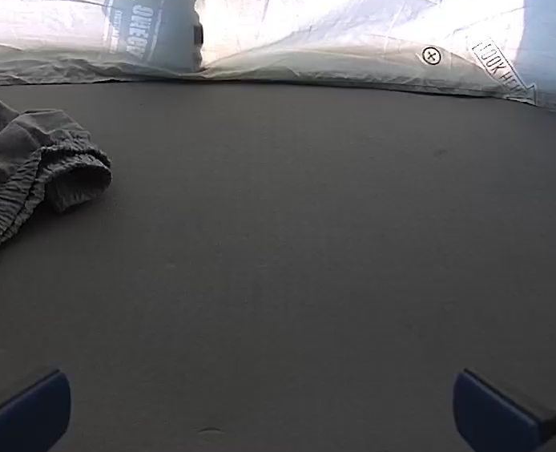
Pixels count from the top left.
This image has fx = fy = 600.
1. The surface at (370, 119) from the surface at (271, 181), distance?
22 cm
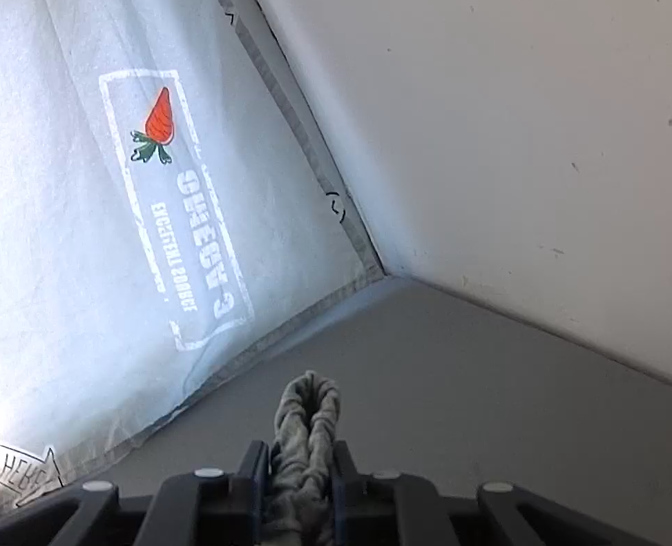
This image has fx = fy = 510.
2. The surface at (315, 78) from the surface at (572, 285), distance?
24 cm
